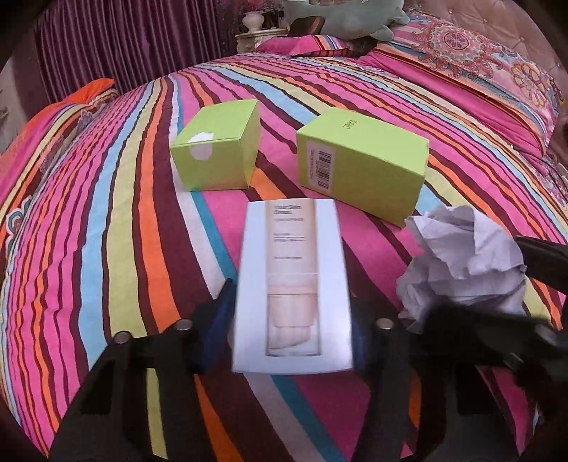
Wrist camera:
What's the length of the vector from the striped bed @ (106,248) to point (364,349)? (in inches) Answer in JSON. Answer: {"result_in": 7.8}
Please report the distance between the lens and the striped bed @ (106,248). (in inches) Answer in JSON. Answer: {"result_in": 5.5}
What's the straight distance from point (275,238) over to point (279,151)? (in inches) Answer in JSON. Answer: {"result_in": 5.0}
what depth is point (364,349) at
(in inches) Answer in JSON. Answer: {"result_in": 2.5}
